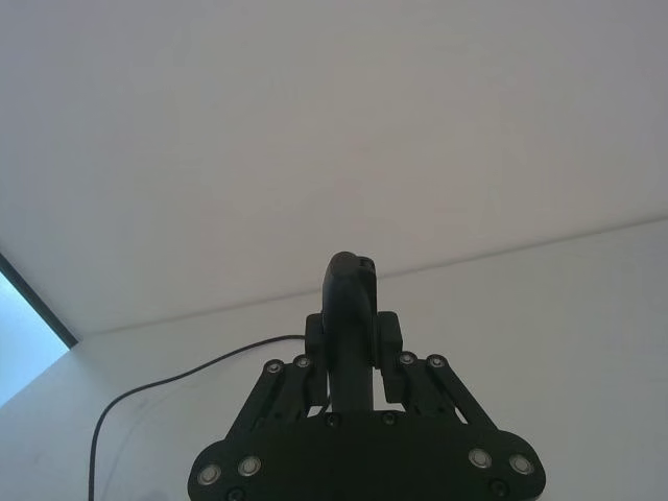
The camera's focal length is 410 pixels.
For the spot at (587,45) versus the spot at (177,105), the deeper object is the spot at (177,105).
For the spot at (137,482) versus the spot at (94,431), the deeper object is the spot at (94,431).
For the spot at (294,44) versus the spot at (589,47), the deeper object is the spot at (294,44).
